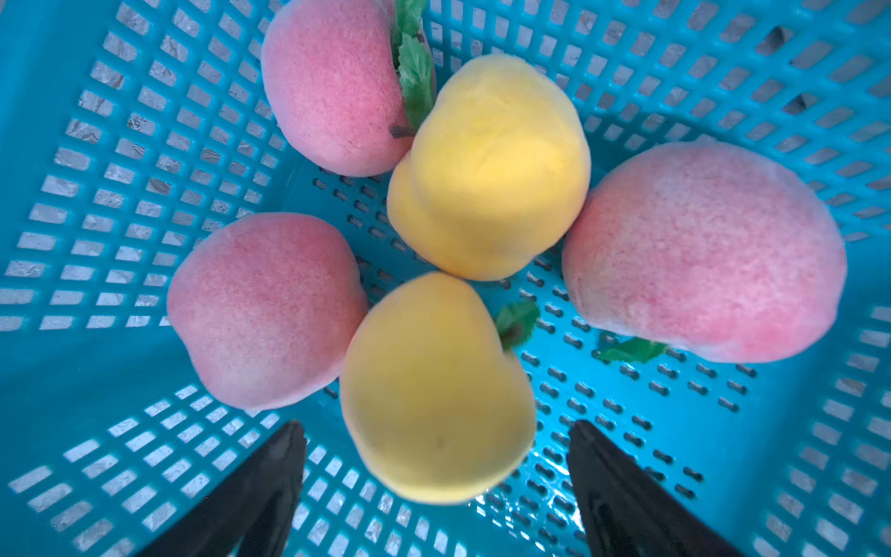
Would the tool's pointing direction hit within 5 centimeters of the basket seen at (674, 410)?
No.
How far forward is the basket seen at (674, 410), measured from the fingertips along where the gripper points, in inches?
1.7
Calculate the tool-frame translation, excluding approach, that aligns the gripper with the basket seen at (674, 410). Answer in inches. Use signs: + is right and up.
4.6, -1.6
